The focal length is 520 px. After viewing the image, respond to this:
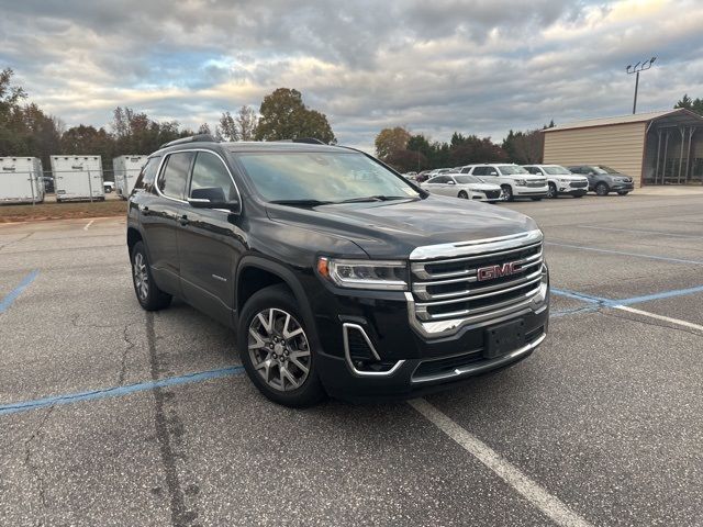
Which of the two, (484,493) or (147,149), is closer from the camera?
(484,493)

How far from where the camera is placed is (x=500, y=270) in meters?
3.11

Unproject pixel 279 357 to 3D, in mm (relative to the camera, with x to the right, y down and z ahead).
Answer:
(-466, 608, 3367)

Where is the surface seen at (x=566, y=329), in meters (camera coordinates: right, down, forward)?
(2.06, 0.64, 4.98)

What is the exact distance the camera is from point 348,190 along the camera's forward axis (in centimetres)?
422

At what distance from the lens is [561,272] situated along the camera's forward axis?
7.67m

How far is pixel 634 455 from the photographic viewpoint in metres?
2.88

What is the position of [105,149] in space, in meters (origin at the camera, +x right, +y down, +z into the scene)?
(-29.68, -13.74, 62.88)

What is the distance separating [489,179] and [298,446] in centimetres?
2325

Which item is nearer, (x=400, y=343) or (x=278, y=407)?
(x=400, y=343)

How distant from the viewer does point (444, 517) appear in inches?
94.7

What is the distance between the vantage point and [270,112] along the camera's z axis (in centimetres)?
6412

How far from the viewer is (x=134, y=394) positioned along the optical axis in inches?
146

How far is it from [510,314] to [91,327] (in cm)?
424

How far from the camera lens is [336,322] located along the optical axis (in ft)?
9.46

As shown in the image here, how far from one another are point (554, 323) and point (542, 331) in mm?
1800

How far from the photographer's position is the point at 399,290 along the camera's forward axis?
2.82 metres

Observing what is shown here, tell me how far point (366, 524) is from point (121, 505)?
3.89ft

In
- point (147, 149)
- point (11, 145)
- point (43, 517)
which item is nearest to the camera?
point (43, 517)

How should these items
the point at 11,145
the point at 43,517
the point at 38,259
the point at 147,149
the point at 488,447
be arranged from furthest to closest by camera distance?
the point at 147,149
the point at 11,145
the point at 38,259
the point at 488,447
the point at 43,517

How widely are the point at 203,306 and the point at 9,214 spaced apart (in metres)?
21.7

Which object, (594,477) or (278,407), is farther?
(278,407)

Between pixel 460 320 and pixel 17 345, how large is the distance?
4180 millimetres
